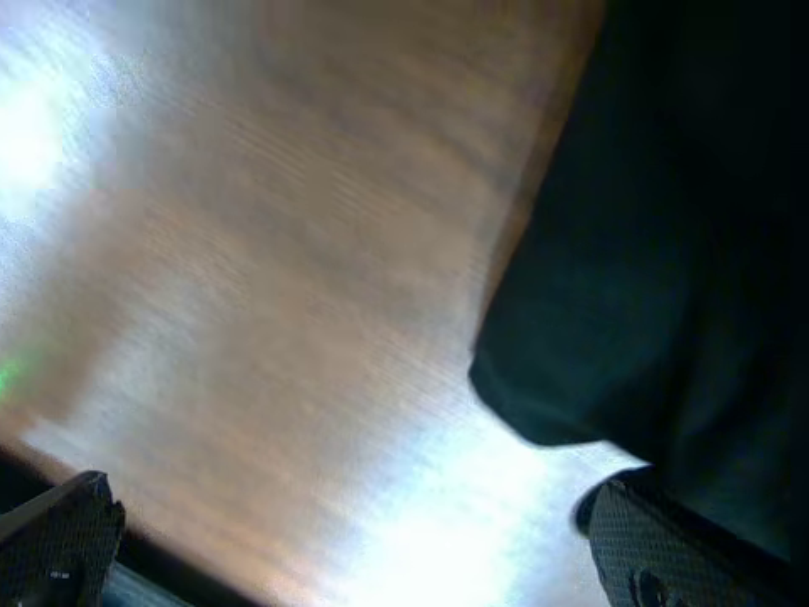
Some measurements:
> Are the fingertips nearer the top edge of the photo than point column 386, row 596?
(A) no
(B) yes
B
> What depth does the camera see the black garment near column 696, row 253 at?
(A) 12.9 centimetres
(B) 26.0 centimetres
A
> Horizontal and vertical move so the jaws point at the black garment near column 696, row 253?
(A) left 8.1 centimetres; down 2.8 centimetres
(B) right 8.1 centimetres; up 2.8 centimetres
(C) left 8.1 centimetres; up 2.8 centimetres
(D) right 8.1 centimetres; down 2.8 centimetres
B
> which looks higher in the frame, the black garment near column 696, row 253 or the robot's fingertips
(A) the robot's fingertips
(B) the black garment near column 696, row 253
B
